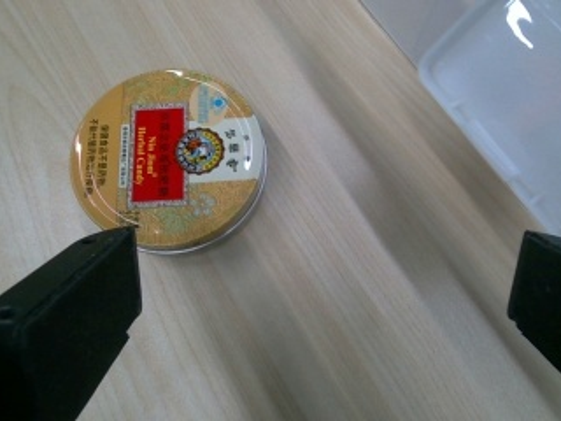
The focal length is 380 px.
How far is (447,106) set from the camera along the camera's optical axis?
11.4 centimetres

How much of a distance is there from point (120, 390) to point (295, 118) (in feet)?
0.420

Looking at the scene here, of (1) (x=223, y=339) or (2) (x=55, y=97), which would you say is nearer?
(1) (x=223, y=339)

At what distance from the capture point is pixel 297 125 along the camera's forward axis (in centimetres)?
16.8

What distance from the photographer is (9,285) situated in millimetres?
148

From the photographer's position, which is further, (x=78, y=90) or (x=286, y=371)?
(x=78, y=90)

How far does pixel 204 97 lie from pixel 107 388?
0.113m

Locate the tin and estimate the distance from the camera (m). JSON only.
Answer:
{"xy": [167, 160], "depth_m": 0.138}

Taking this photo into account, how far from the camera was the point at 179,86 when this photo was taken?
0.478ft

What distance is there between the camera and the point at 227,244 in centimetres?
15.3

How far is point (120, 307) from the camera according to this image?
0.256 feet

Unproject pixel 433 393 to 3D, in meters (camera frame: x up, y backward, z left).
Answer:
(-0.067, -0.138, -0.056)

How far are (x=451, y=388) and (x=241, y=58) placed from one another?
0.537 feet

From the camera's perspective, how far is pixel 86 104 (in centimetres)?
17.0

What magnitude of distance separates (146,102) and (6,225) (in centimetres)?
7.7

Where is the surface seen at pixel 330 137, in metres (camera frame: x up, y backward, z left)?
(0.032, -0.167, -0.022)

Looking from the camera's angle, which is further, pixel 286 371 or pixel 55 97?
pixel 55 97

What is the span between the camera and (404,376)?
0.140 metres
